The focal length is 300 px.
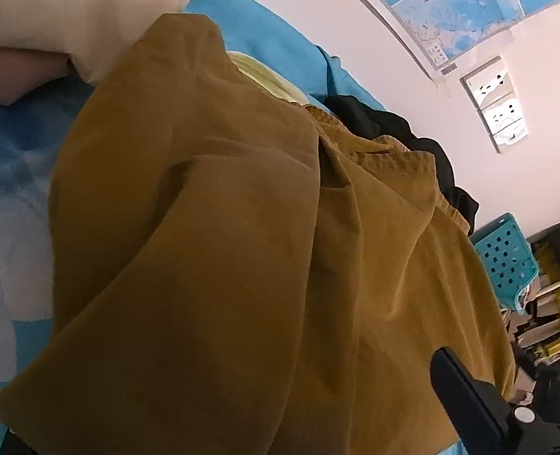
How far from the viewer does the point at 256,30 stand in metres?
0.29

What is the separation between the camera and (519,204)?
2.238ft

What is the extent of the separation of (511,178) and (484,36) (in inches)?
16.61

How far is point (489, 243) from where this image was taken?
2.539 feet

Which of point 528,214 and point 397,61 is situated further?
point 528,214

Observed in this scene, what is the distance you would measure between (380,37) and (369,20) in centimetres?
3.1

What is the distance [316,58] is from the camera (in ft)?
1.11

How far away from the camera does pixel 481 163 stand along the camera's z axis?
53.5 centimetres

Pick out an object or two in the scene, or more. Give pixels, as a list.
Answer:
- mustard garment [256,273]

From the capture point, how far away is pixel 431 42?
12.71 inches

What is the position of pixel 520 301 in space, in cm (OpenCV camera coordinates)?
(72.8, 20.5, 67.7)

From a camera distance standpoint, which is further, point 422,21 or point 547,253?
point 547,253

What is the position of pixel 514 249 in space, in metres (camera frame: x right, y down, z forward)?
(0.695, 0.043, 0.696)

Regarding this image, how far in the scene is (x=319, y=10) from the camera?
290mm

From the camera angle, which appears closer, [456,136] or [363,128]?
[363,128]

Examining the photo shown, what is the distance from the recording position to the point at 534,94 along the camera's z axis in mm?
367

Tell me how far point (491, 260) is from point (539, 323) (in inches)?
19.69

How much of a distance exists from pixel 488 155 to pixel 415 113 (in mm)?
235
